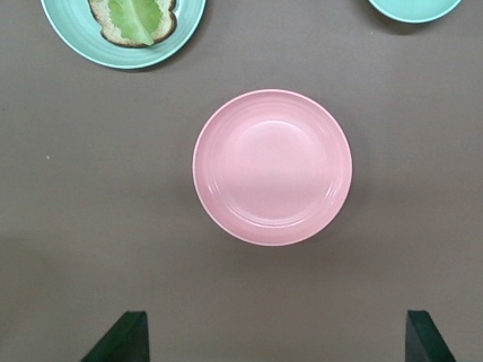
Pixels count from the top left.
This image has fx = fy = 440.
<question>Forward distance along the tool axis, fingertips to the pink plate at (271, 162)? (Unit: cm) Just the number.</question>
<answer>41.0</answer>
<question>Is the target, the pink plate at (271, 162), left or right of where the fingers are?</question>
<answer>left</answer>
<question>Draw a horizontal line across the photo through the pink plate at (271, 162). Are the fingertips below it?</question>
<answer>yes</answer>
